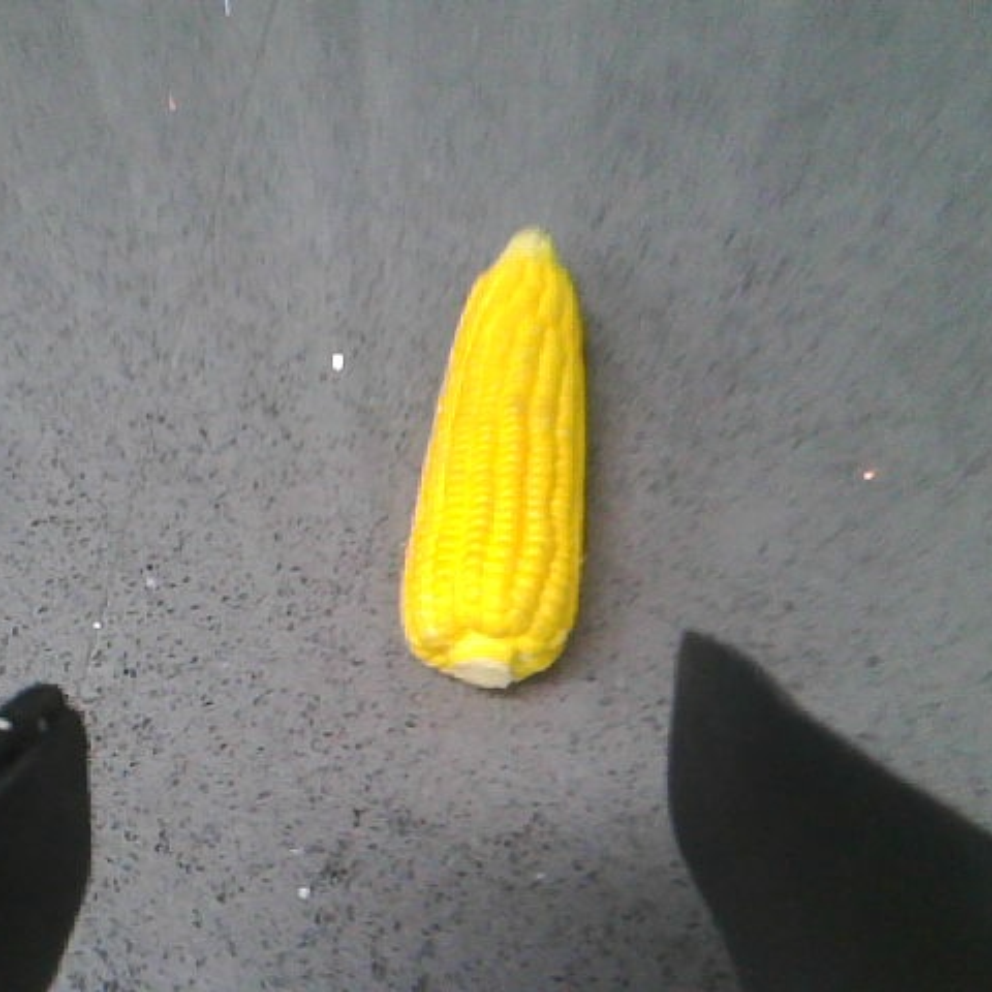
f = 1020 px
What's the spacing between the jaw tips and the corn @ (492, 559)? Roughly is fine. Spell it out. seven inches
